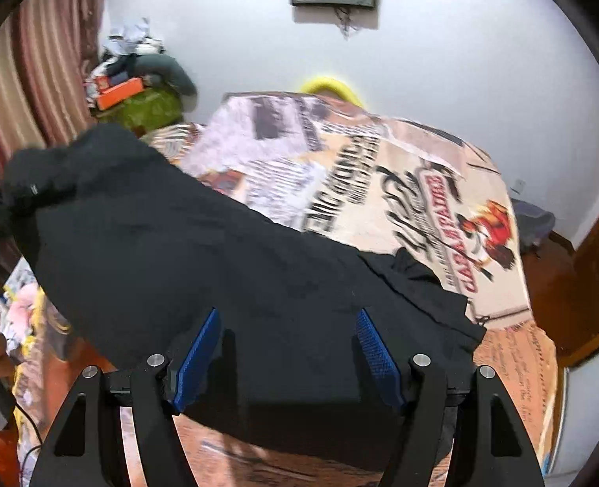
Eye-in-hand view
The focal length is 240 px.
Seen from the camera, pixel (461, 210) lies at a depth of 397 mm.
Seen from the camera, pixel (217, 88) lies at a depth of 1237 mm.
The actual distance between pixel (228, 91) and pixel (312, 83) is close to 539 mm.
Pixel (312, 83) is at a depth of 1075 mm.
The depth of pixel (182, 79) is 1106 mm.
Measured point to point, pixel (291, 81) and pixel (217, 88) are 491 mm apart.
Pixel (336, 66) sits 984 mm from the camera.
